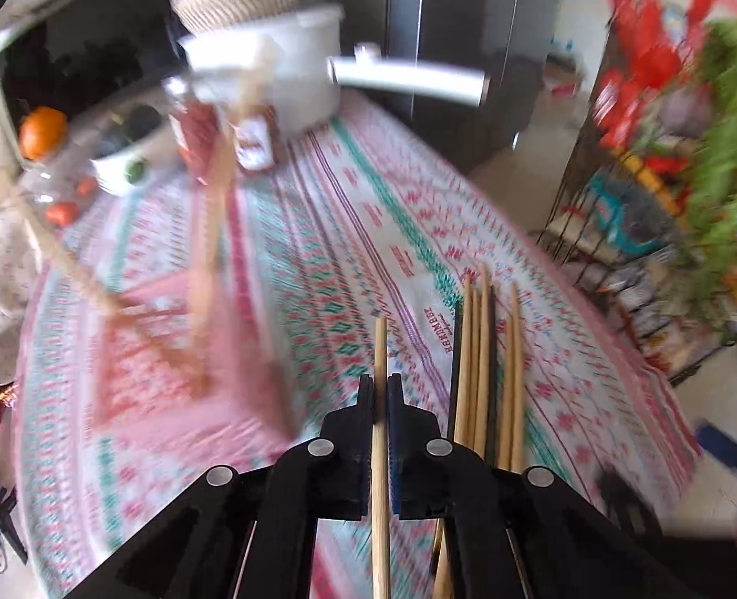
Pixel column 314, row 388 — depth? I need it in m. About 0.207 metres from the camera.
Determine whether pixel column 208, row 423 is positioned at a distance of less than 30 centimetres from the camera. yes
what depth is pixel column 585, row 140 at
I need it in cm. It's 27.2 centimetres away.
